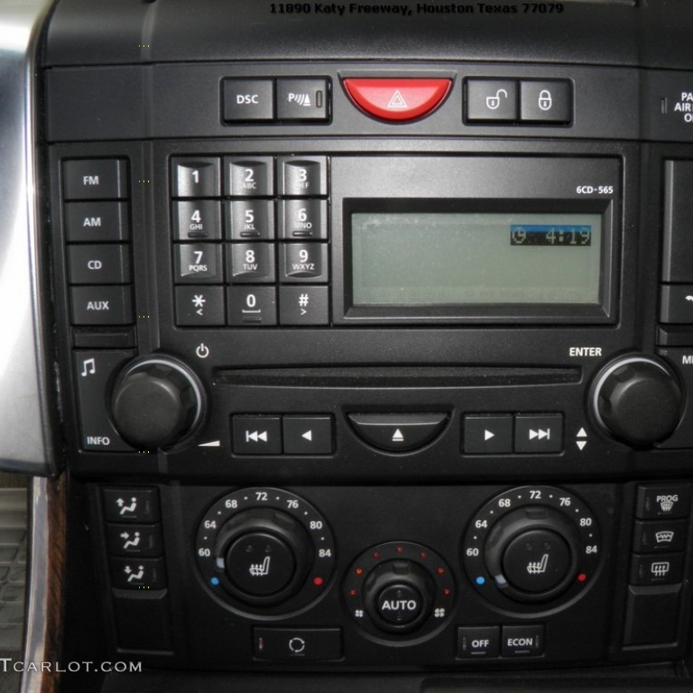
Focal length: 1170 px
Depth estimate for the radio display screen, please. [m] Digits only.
0.404
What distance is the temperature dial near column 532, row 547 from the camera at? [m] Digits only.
0.416
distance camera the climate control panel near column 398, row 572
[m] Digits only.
0.422
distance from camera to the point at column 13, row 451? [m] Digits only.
0.407
